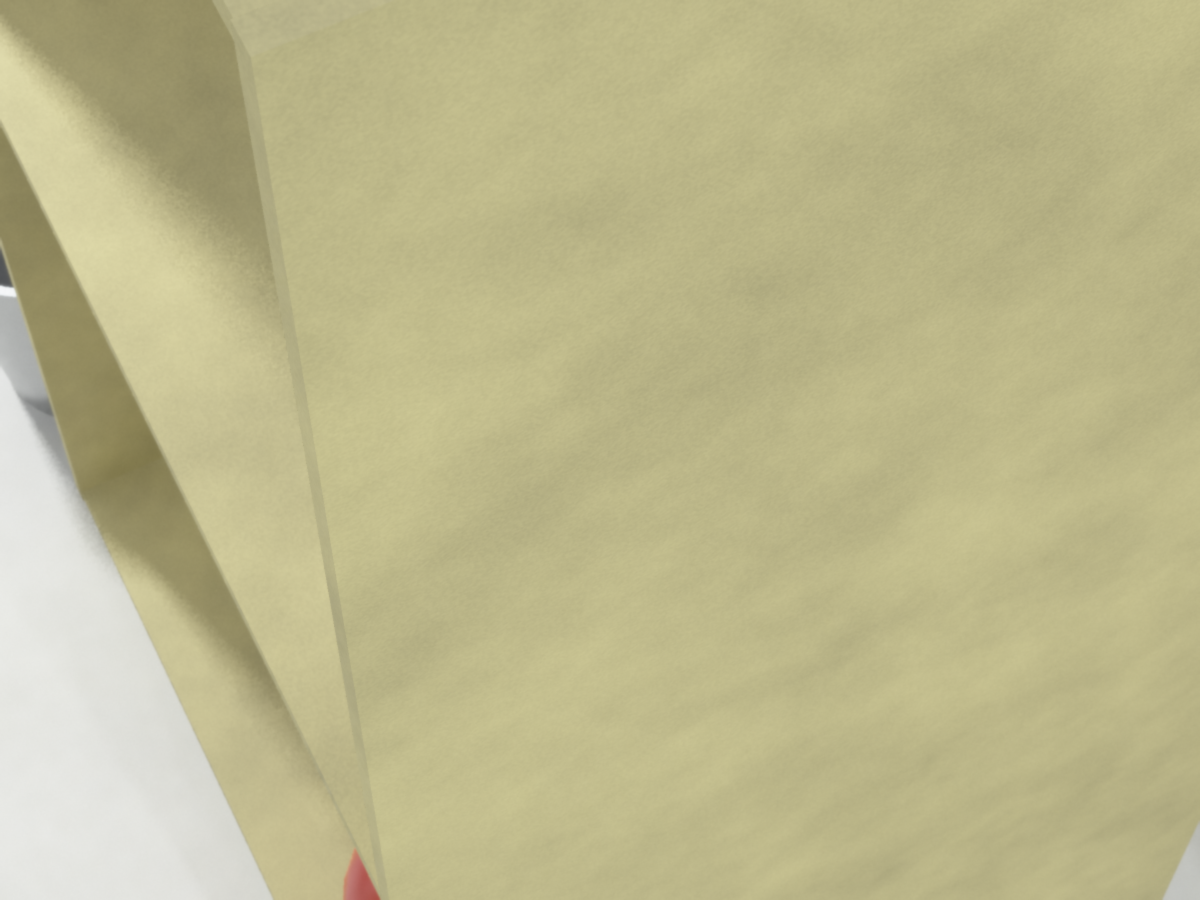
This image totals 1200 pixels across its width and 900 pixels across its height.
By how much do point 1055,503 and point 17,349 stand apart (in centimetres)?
49.6

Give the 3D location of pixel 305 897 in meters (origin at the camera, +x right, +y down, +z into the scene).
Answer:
(-0.096, 0.146, 1.005)

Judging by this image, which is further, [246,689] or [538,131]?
[246,689]

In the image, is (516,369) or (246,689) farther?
(246,689)

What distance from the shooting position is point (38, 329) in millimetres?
980

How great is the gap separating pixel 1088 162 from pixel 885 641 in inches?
6.77

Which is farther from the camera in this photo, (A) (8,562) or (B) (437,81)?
(A) (8,562)

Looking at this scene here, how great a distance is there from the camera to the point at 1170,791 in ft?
2.87

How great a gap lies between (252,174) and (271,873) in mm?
326

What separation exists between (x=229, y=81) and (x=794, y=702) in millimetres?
225

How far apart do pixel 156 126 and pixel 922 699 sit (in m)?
0.24

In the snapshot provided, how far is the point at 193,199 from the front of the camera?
29.72 inches

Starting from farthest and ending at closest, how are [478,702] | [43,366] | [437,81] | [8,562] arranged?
[8,562] → [43,366] → [478,702] → [437,81]

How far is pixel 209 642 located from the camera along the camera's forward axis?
3.439 ft

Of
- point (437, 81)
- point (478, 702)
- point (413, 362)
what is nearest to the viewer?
point (437, 81)

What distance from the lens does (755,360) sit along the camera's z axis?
1.715ft

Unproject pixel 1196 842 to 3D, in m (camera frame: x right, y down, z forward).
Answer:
(0.198, 0.131, 1.022)

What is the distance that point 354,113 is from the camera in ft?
1.33

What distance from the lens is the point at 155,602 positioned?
1055 mm

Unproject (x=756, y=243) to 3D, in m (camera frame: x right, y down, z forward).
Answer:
(0.025, -0.033, 0.488)

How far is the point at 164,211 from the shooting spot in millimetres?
753

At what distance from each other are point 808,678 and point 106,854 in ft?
1.39

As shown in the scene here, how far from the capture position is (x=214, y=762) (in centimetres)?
102.7
